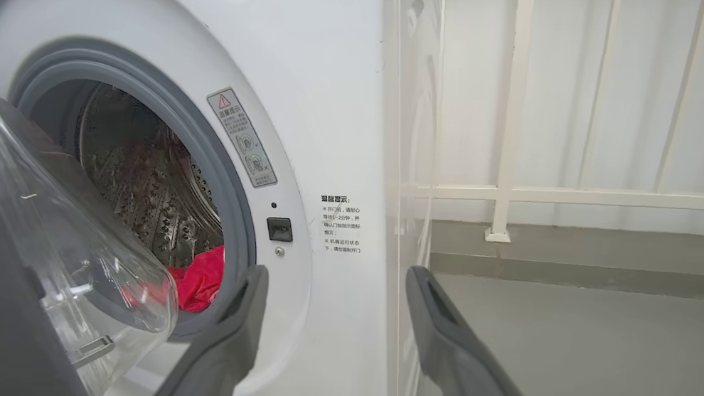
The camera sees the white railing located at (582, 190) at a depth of 110.1 centimeters.
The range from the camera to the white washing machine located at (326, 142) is 25.0 centimeters.
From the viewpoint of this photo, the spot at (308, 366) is 32.2 centimeters away.
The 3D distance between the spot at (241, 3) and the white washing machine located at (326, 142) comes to 10.3 centimeters.
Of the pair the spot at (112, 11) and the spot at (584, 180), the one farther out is the spot at (584, 180).
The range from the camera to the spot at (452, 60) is 117.9 centimeters.
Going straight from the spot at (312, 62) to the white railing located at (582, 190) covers 112.1 centimeters.
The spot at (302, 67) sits 24.0 centimeters from the camera.
